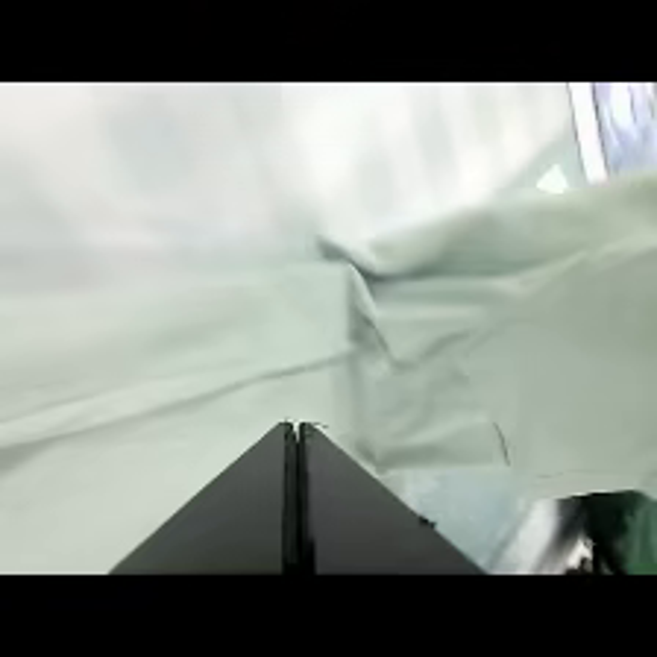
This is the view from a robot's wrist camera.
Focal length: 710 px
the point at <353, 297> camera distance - 45 centimeters
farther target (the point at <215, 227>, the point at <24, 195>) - The point at <215, 227>
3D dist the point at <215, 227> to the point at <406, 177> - 17 centimeters
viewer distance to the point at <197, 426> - 36 centimeters
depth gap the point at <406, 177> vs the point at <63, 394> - 17 centimeters
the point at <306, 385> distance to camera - 42 centimeters
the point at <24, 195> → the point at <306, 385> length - 20 centimeters
